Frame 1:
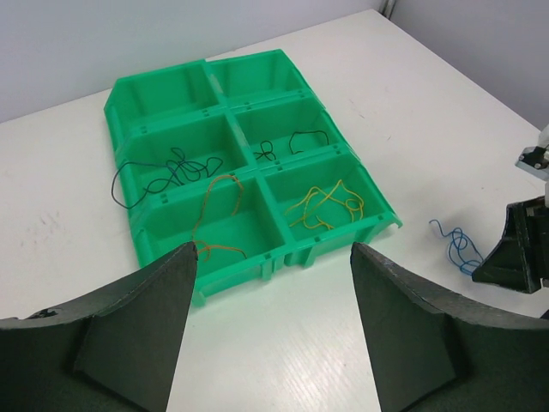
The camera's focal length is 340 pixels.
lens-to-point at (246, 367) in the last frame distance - 0.386 m.
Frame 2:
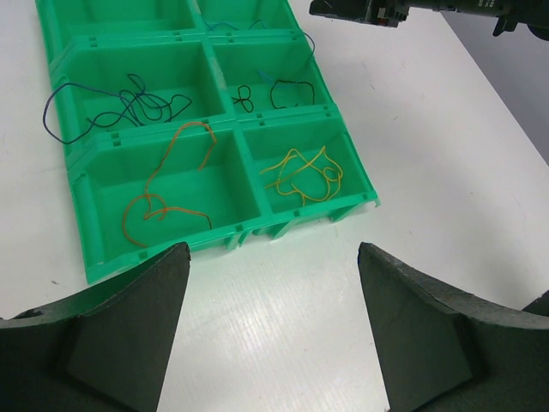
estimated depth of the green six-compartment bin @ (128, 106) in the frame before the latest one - 0.546 m.
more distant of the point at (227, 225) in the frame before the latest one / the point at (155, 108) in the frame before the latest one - The point at (155, 108) in the frame before the latest one.
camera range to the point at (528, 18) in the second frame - 0.284 m.
